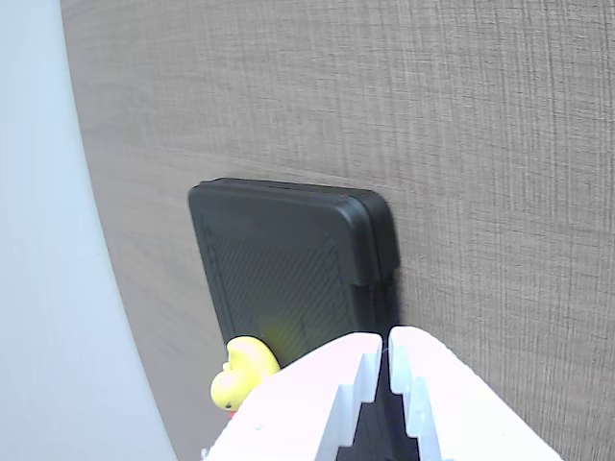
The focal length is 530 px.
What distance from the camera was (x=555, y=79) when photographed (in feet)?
0.382

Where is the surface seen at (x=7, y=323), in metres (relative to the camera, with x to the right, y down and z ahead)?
(-0.311, 0.088, 0.378)

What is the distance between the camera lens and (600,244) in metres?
0.123

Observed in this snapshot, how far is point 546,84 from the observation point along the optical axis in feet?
0.389

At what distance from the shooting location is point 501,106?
13.0 centimetres

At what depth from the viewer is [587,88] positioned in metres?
0.111

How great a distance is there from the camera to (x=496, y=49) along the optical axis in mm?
125

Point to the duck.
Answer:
(245,375)

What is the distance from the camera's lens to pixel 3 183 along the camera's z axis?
0.361 metres

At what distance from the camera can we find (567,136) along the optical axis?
120 millimetres

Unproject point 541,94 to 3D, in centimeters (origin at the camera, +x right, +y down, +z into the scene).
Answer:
(4.9, -3.3, 12.1)
